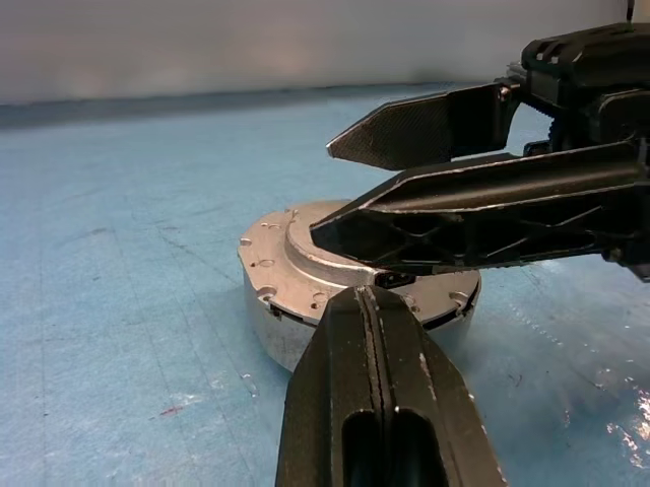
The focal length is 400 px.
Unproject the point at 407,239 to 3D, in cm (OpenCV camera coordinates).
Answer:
(1.9, -0.2, 9.4)

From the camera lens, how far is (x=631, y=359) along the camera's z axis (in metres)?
0.170

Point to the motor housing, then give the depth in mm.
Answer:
(266, 330), 141 mm

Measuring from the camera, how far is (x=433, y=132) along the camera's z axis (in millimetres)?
154

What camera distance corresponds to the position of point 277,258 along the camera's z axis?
0.459 ft

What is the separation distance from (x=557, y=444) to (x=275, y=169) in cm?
25.3

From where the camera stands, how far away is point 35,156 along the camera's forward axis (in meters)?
0.319

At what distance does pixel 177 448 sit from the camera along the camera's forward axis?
0.422 feet

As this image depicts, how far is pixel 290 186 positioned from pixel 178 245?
0.327 feet

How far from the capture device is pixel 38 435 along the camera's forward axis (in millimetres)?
130

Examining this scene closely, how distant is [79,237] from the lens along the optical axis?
22.5cm

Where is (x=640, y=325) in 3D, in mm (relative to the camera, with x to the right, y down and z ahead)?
(150, 37, 188)

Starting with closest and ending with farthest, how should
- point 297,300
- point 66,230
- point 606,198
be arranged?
point 606,198 → point 297,300 → point 66,230

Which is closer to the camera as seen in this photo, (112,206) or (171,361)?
(171,361)

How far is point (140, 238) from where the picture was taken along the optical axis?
22.8cm

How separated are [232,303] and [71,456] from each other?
0.270ft

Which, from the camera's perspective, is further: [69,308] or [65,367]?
[69,308]

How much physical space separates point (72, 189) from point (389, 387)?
28.8cm
